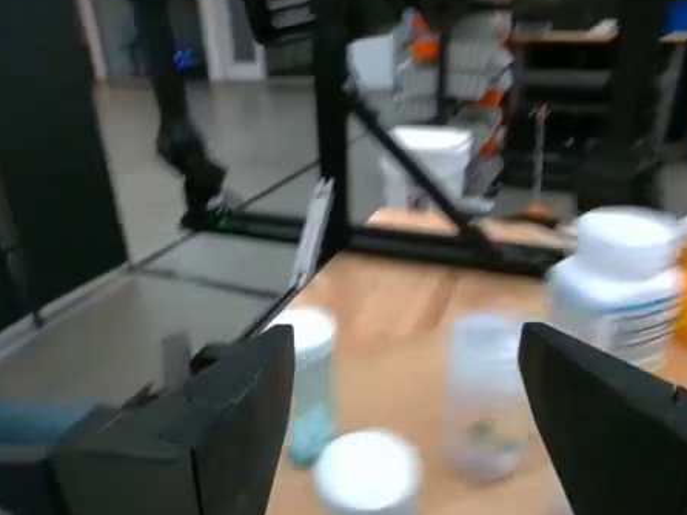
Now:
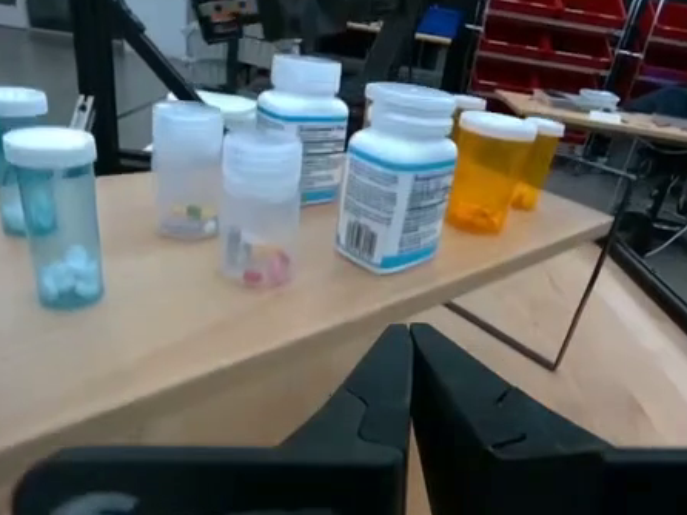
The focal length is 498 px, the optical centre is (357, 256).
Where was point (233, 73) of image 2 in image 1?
[442, 106]
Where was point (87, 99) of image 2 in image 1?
[326, 183]
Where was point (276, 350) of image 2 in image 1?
out of view
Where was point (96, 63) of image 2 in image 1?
[335, 151]
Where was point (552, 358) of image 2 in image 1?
out of view
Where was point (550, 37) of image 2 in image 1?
out of view
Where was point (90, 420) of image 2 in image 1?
out of view
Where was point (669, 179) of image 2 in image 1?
out of view
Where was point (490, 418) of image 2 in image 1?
on the gripper
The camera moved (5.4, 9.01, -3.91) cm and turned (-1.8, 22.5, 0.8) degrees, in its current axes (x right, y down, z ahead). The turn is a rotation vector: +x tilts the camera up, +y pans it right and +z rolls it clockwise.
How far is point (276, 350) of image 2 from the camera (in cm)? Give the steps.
Same point in image 1: out of view, so can't triangulate
Estimated depth ≈ 17.6 cm
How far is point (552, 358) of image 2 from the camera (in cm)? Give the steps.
Same point in image 1: out of view, so can't triangulate
Estimated depth ≈ 44.5 cm
